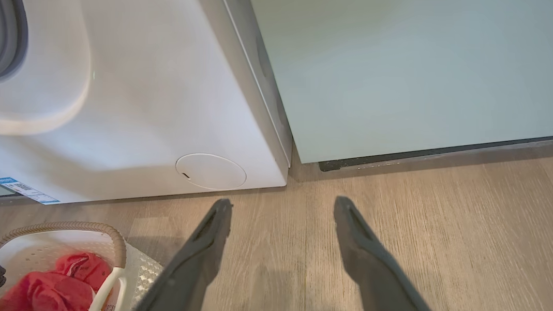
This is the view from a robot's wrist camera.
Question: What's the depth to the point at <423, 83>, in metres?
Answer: approx. 0.253m

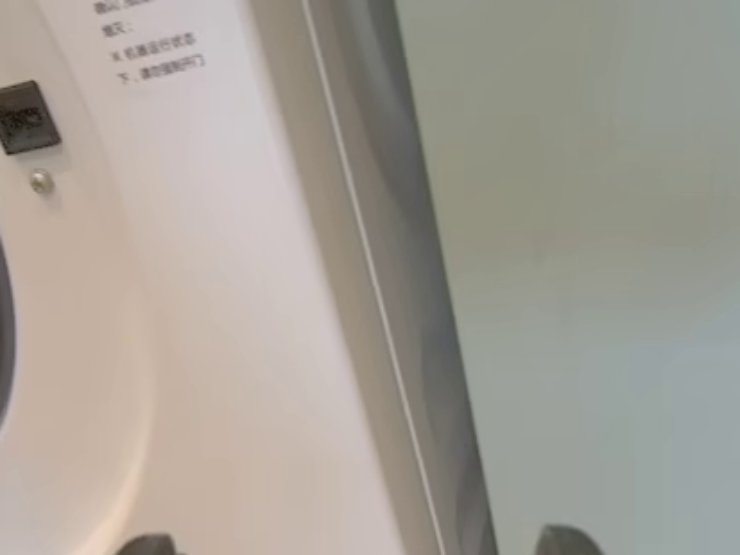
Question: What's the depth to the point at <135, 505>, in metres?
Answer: approx. 0.375m

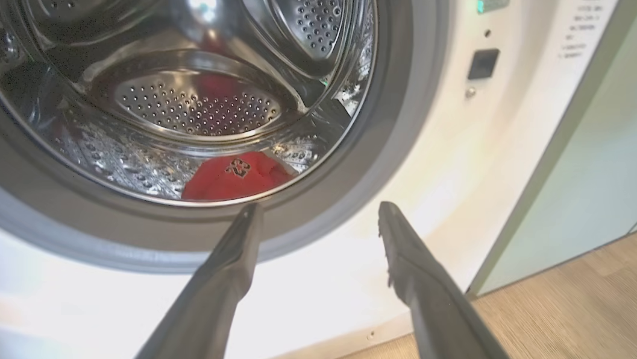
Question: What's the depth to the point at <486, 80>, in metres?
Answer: approx. 0.229m

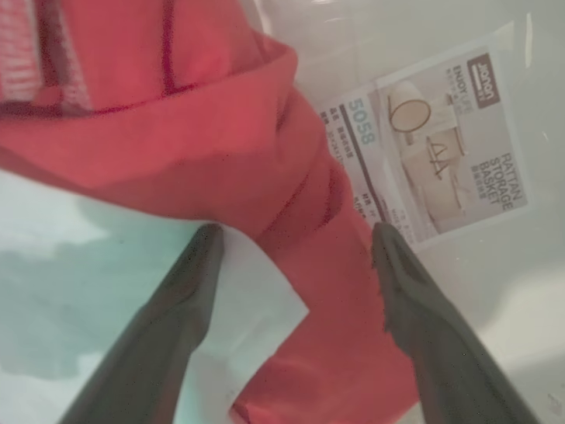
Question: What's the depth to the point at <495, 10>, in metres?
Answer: approx. 0.122m

